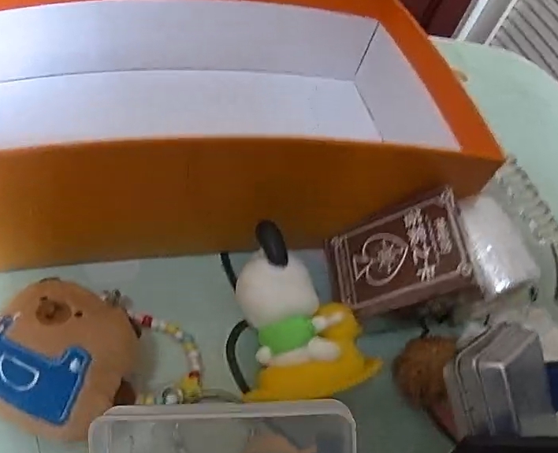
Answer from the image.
Along the viewing direction, how far away is pixel 362,8 in millimetres? Leave out the unit. Answer: 248
How far does pixel 398,429 lie from the point of view of this shot in millimetres? Leave out the unit. Answer: 172
What is the distance between the camera and pixel 459,133 in millimetres? Leave out the unit. Answer: 204
Could you estimate how much farther pixel 77,100 is from the camera than pixel 491,224 in millimetres? Leave out the unit. Answer: 39
Estimate how far from the lens pixel 356,366 is. In millimetres, please. Leave out the unit. Answer: 153
Quick one: depth of pixel 165,320 in millimetres? Leave out the unit. Answer: 175
Measure pixel 459,133 to pixel 398,429, straight line. In millimetres, please. Leave out the unit. Answer: 128
